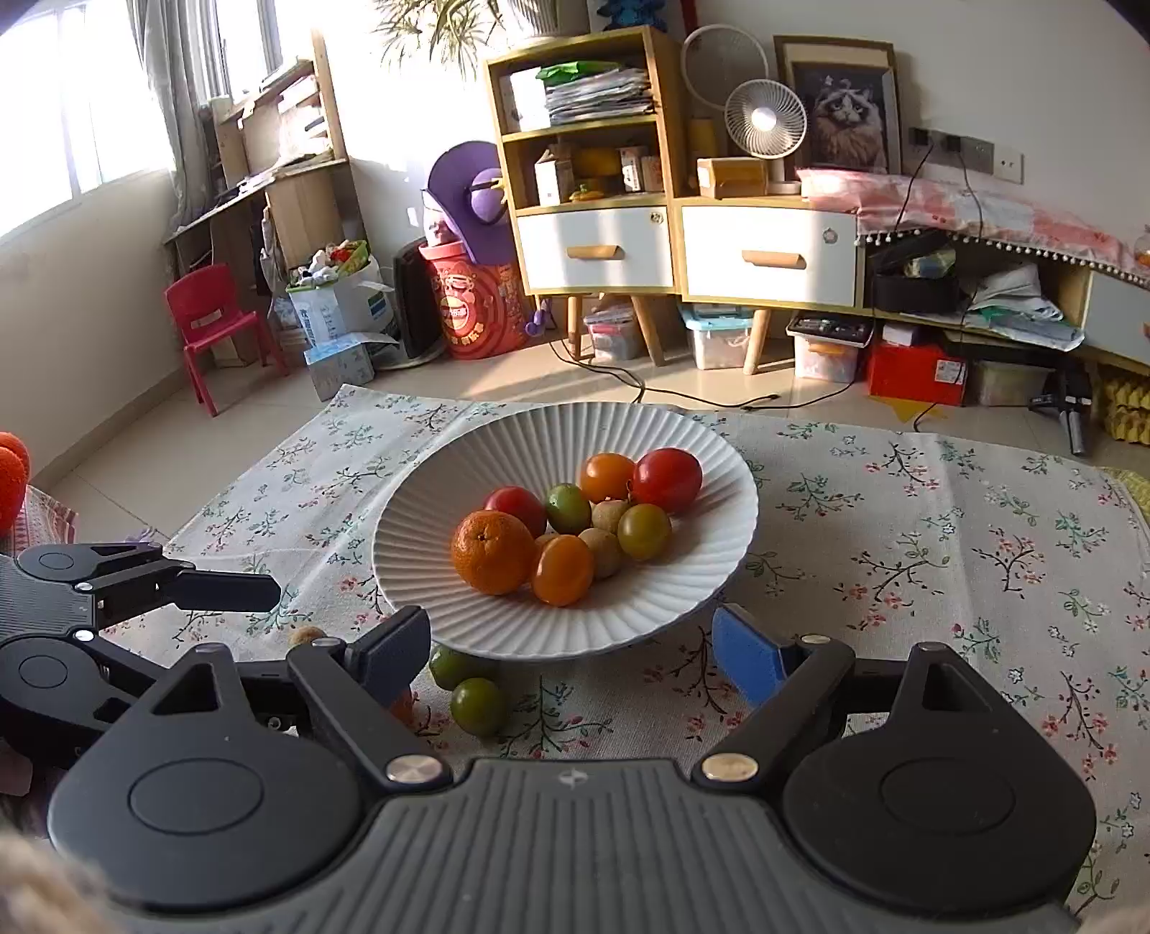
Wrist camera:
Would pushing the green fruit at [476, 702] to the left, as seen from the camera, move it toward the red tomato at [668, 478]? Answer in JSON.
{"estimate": "no"}
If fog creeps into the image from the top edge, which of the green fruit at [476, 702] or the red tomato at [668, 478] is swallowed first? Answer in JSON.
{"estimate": "the red tomato"}
